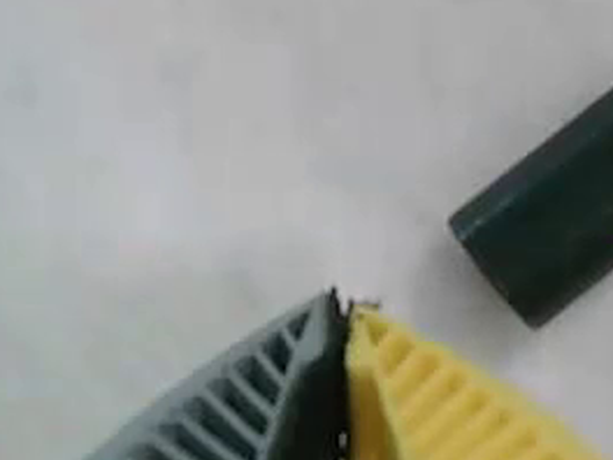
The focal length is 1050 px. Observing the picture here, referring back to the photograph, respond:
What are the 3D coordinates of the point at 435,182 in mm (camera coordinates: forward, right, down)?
(150, 19, -7)

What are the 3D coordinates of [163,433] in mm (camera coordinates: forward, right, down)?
(110, -14, 21)

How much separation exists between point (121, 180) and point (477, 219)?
55 mm

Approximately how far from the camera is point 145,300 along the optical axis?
160mm

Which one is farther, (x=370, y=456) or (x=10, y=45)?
(x=10, y=45)

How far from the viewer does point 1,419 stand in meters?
0.17

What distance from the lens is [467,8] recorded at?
15.1 centimetres

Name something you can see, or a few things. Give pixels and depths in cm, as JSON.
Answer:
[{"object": "lone black sleeve", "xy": [600, 187], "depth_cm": 13.8}]

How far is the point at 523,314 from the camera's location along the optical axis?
0.14m

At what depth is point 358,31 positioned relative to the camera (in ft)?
0.50

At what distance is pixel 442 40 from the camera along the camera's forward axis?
0.15 meters

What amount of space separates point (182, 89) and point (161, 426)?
0.06 m

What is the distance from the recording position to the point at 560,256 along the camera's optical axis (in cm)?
13.9

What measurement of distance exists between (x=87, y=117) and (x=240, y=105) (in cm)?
2.5

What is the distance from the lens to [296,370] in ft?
0.39

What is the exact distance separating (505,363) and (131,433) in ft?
0.20
